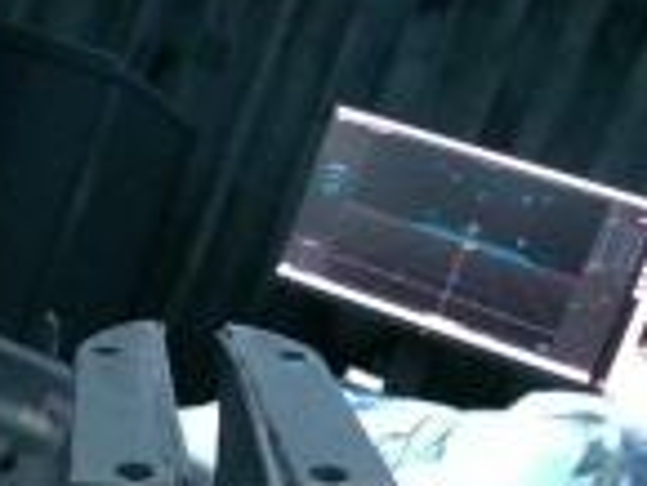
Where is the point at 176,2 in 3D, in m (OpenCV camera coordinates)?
(-0.343, -0.550, 2.261)

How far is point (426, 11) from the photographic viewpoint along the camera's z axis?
85.84 inches

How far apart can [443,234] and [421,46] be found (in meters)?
0.483

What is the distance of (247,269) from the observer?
2.182m

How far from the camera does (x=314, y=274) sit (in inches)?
75.01

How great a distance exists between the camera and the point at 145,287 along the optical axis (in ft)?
7.107

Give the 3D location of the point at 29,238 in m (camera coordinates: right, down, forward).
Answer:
(-0.490, -0.011, 1.573)

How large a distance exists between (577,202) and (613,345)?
26.0cm

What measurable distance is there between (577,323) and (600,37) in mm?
613

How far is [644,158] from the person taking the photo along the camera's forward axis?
2.087 metres

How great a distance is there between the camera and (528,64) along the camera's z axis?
84.13 inches

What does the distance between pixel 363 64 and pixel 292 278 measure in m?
0.543

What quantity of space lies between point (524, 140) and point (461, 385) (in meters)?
0.513

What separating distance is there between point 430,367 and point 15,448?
192.5 cm

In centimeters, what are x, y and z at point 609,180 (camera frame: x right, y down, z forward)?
(53.9, -11.5, 208.9)

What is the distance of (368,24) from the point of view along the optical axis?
7.198ft

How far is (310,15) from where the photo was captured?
7.265ft

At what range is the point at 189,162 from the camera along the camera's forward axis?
218.7cm
